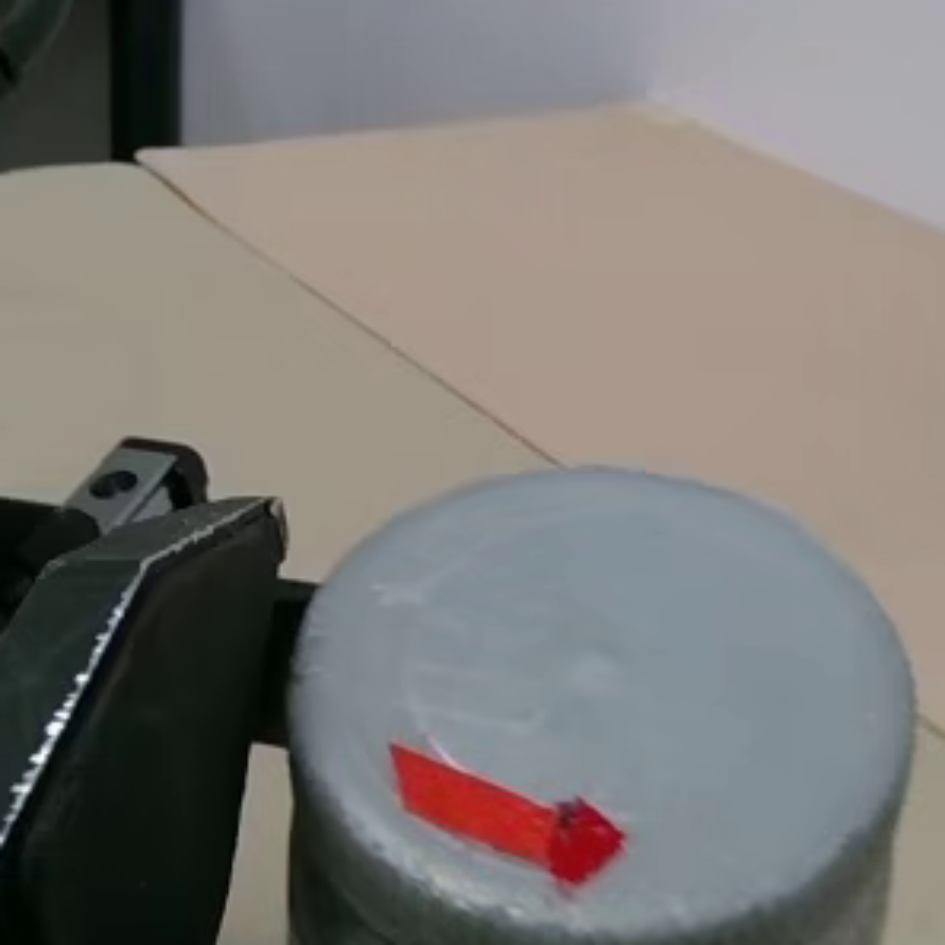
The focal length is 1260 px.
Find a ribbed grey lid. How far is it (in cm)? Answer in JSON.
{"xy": [628, 644], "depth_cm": 9.8}
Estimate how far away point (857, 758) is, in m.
0.096
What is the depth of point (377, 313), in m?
0.526
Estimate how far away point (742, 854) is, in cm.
8.8
